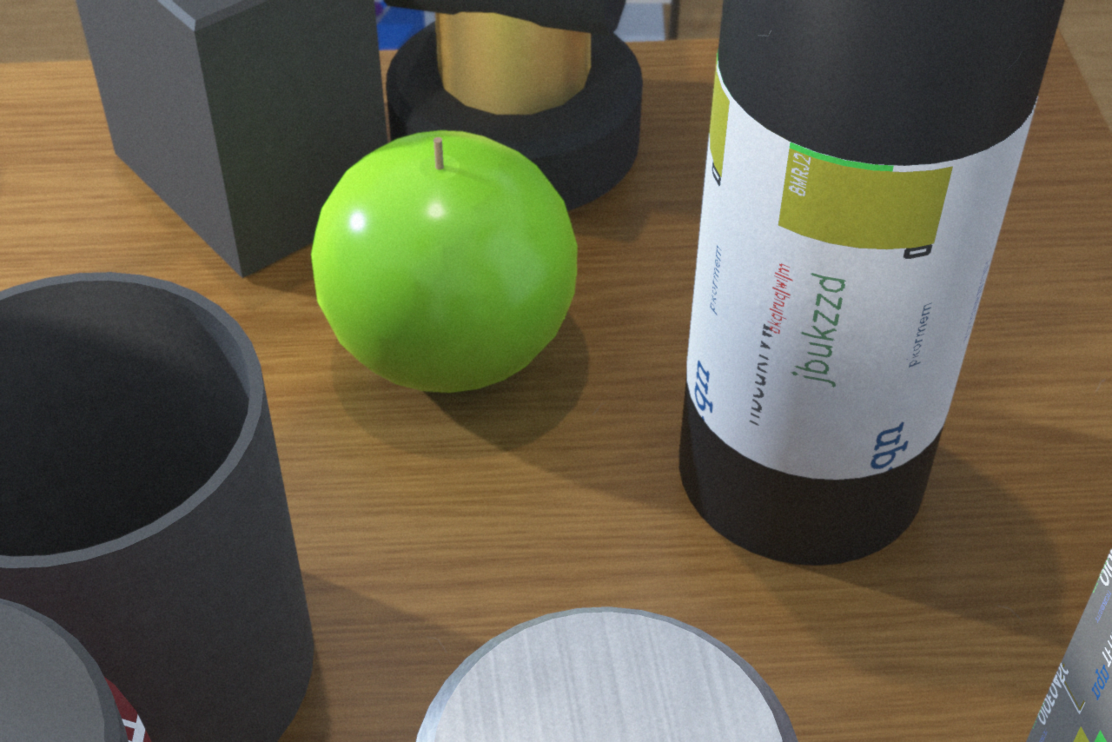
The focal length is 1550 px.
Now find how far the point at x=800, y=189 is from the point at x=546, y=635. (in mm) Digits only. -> 122
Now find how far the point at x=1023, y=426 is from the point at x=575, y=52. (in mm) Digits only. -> 197
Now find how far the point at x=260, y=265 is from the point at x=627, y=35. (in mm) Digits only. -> 1672
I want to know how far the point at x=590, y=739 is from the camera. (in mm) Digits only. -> 290
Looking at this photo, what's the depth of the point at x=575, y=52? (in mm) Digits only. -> 537
